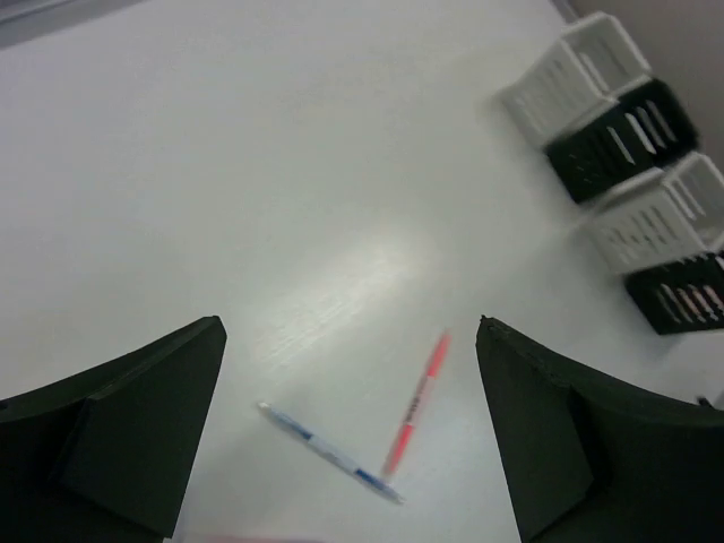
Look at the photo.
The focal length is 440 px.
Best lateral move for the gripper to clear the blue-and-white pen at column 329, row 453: right.
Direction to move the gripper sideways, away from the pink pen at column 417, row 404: left.
